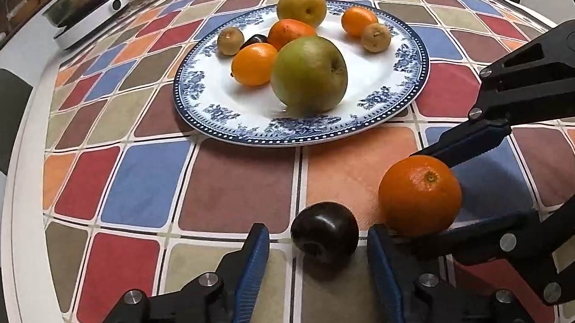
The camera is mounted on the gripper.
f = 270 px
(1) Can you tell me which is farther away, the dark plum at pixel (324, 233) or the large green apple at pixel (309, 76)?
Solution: the large green apple
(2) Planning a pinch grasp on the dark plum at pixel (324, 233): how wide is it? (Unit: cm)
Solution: 2.9 cm
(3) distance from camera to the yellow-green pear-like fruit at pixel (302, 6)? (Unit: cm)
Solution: 21.1 cm
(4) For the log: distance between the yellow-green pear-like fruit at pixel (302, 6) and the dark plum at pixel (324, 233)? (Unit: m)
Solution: 0.203 m
